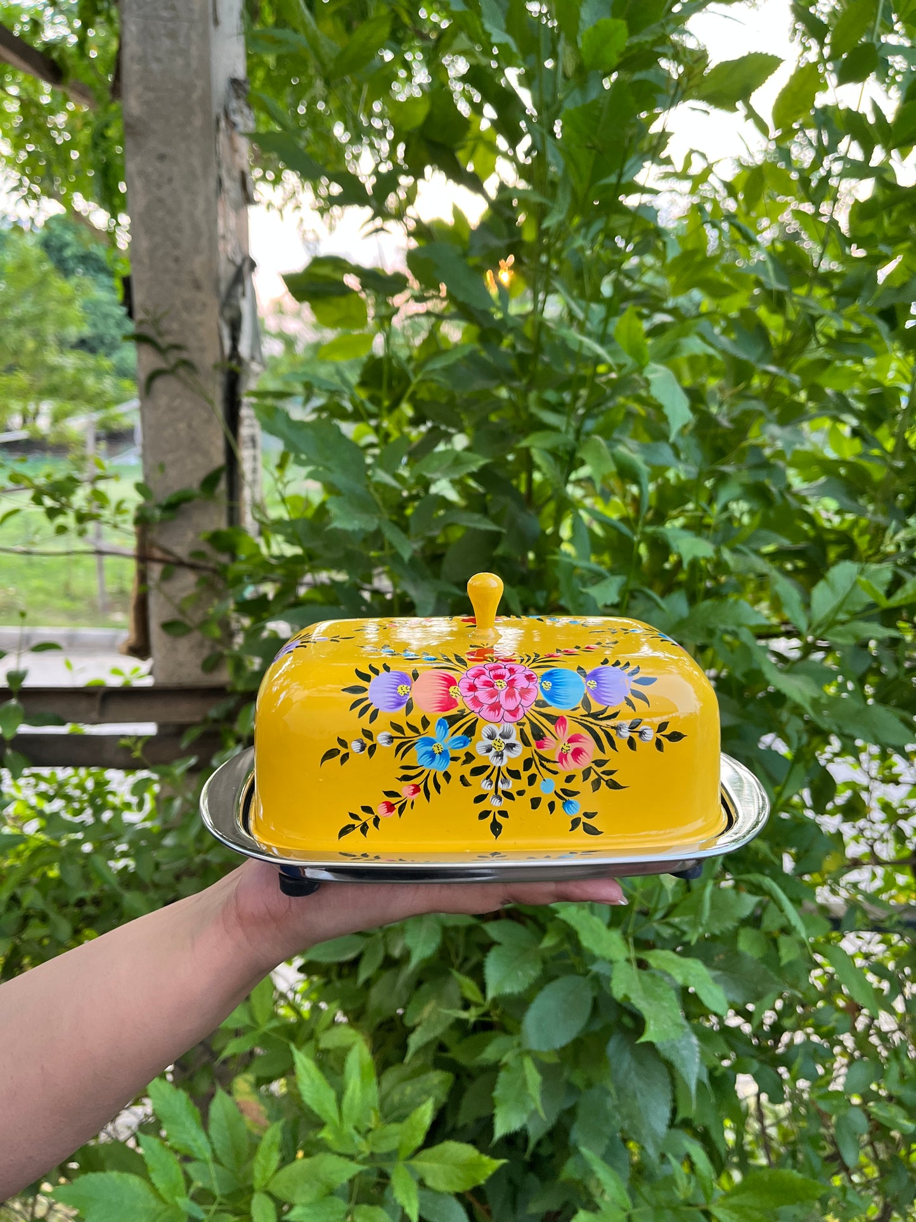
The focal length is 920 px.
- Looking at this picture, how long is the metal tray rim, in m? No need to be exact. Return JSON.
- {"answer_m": 0.22}
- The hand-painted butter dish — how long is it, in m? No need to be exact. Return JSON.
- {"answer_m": 0.21}
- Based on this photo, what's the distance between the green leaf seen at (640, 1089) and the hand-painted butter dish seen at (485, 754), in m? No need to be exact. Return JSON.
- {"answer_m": 0.21}
